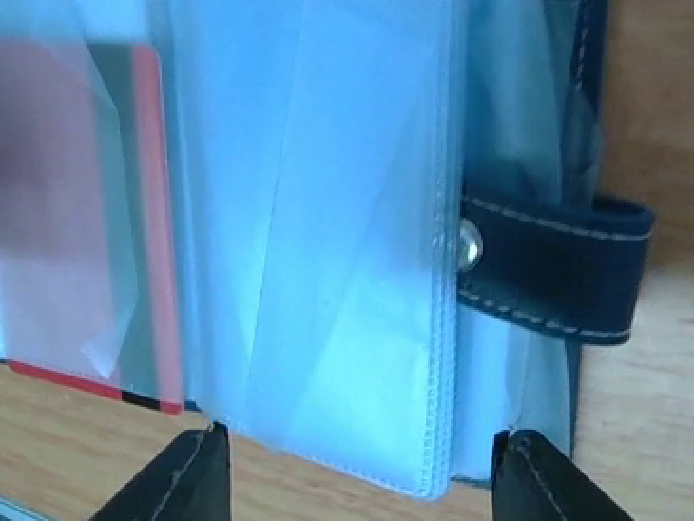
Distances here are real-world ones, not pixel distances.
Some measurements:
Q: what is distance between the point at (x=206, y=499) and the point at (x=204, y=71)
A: Around 7.9 cm.
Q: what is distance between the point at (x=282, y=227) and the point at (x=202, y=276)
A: Around 2.7 cm.
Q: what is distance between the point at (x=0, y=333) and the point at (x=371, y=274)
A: Around 11.2 cm.
